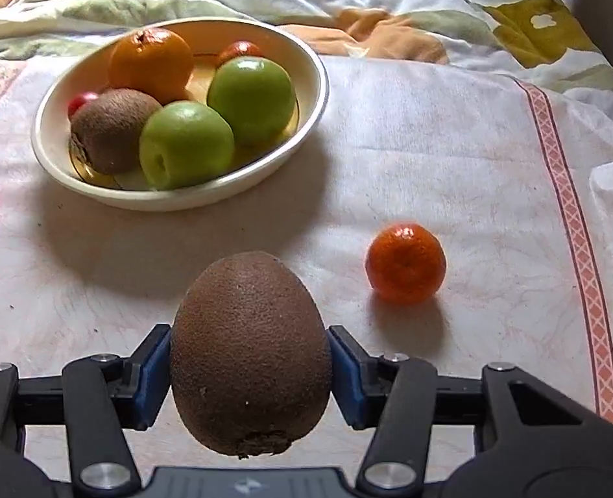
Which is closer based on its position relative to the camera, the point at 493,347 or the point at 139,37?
the point at 493,347

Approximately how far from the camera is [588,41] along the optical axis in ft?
2.21

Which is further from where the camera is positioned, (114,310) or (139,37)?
(139,37)

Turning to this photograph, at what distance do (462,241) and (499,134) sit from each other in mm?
108

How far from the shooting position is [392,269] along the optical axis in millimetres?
231

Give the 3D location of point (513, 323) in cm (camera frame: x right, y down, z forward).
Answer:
(11.1, 4.0, 24.1)

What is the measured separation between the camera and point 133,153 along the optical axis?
10.71 inches

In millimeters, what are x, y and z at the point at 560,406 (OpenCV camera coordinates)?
(48, 29, 78)

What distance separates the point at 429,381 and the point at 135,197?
0.20m

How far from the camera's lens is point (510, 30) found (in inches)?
29.40

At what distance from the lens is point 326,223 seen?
10.95 inches

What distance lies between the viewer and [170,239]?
10.62 inches

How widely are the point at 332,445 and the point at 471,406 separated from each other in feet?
0.41

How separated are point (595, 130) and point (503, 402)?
0.32m

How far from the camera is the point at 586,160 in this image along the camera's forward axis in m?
0.31

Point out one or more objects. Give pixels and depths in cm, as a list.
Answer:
- kiwi (250,351): 11.1 cm
- small mandarin (406,262): 22.8 cm

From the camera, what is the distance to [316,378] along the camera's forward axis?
11.5cm

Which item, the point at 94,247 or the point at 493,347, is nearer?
the point at 493,347
